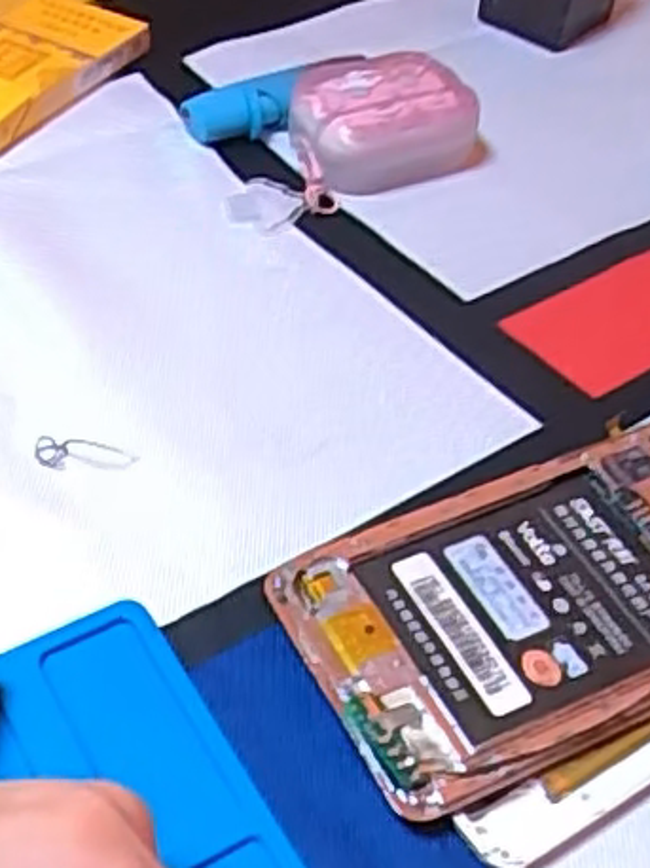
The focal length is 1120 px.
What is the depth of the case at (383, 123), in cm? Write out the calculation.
Opposite edges: (287, 123), (480, 123)
Real span ≈ 7.2 cm
Apparent span = 480 − 287 = 193 px
Depth = focal length × real span ÷ apparent span = 1120 × 7.2 ÷ 193 = 41.8 cm
